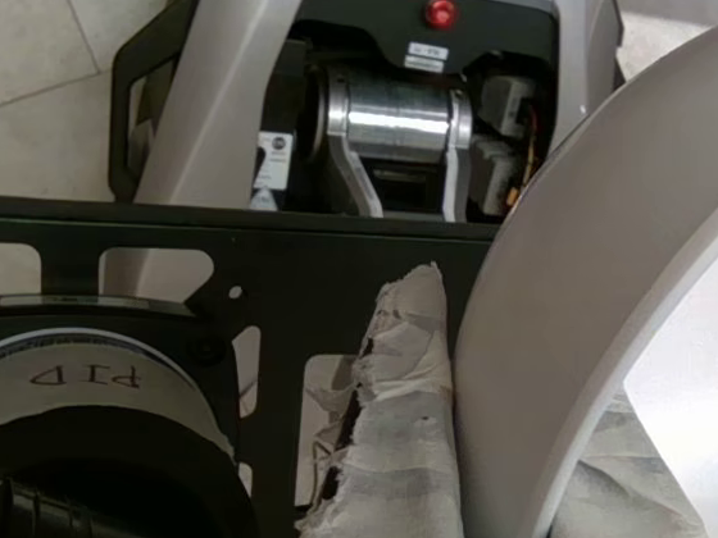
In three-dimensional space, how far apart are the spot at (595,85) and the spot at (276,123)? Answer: 32.1 cm.
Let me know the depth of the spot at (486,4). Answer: 80.5 cm.
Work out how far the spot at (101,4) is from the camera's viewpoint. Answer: 93.8 cm.
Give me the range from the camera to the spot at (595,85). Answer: 84.8 cm.
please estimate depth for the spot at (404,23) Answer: 79.9 cm.
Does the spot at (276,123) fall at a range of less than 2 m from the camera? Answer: Yes.
